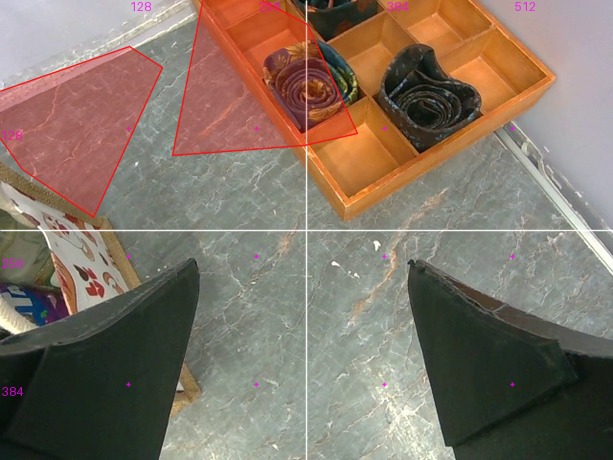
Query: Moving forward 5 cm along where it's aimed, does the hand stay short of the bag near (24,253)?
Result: Yes.
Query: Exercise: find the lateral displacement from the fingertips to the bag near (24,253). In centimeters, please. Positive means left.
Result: 21.8
